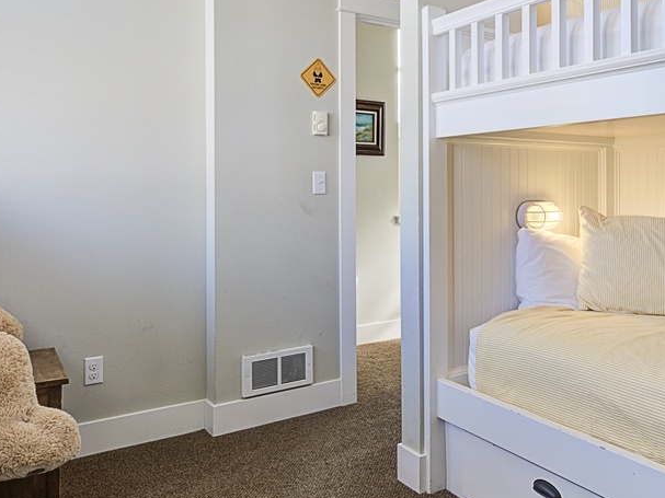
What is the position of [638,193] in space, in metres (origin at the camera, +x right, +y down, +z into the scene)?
(1.24, -0.22, 2.45)

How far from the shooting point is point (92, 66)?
102 inches

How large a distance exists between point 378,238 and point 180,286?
2103mm

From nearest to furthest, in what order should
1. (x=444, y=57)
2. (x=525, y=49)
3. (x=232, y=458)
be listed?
(x=525, y=49) → (x=444, y=57) → (x=232, y=458)

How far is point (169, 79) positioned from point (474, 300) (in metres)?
1.55

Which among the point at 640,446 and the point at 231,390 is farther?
the point at 231,390

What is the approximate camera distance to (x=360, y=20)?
10.1ft

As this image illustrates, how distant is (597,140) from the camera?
2.42 meters

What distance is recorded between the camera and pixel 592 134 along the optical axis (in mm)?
2337

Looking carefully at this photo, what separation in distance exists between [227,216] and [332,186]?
52cm

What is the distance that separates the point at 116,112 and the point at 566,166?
5.79ft

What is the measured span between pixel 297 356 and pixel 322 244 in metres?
0.52

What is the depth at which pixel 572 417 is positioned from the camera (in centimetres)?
163

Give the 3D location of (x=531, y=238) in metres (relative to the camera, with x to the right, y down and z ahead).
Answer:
(0.70, -0.04, 2.19)

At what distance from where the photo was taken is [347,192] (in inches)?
121

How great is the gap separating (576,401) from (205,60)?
6.69ft

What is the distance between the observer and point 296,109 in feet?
9.57

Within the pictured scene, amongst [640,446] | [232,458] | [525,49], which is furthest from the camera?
[232,458]

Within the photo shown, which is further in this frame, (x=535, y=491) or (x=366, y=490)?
(x=366, y=490)

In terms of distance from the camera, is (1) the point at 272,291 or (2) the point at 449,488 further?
(1) the point at 272,291

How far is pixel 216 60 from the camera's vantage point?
272 cm

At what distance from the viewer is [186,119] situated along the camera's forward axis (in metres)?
2.79

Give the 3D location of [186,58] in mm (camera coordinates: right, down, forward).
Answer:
(-594, -801, 2766)
